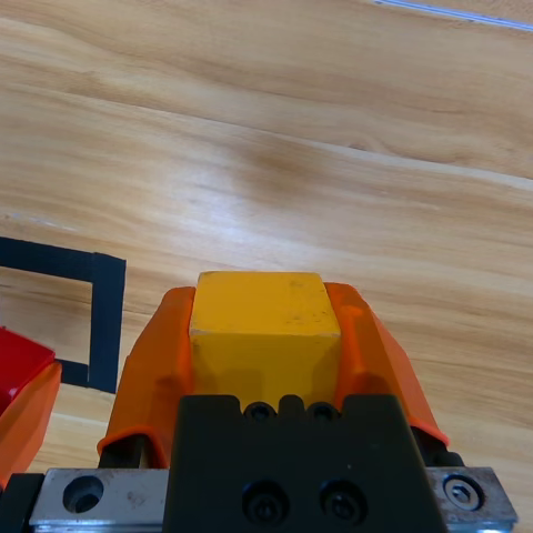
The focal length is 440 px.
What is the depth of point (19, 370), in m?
0.212
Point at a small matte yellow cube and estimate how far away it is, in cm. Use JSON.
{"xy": [265, 332], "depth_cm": 11.5}
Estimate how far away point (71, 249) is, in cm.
26.1
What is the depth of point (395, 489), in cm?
6.6
